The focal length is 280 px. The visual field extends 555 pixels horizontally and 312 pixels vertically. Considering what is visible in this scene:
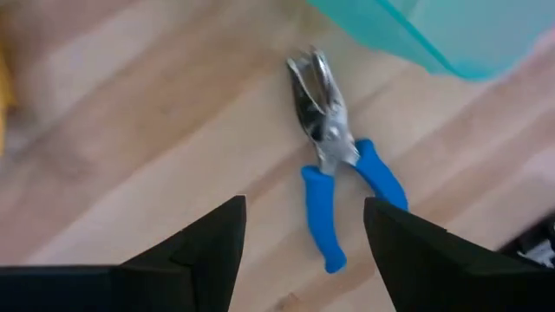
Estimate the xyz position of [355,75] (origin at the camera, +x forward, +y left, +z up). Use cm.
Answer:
(15.0, -4.1, 4.4)

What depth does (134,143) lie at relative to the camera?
139 millimetres

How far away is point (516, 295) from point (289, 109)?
12.0cm

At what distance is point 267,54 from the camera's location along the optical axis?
136mm

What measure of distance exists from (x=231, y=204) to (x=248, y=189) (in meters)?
0.067

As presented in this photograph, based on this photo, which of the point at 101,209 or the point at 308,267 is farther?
the point at 308,267

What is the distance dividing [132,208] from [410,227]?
139 millimetres

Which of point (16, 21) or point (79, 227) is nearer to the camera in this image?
point (16, 21)

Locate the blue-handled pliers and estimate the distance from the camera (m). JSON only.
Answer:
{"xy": [320, 201], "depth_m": 0.167}

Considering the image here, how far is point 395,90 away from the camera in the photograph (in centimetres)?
15.9

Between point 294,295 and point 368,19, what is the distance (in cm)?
18.7

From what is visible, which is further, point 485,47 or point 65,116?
point 485,47

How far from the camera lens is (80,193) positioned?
0.470 feet

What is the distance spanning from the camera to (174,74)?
0.131 m

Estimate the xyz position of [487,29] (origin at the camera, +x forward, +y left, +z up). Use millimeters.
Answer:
(156, -117, 73)

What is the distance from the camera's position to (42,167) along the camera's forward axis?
134 mm

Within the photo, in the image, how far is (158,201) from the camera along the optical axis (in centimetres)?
15.4

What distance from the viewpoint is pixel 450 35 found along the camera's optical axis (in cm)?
15.3
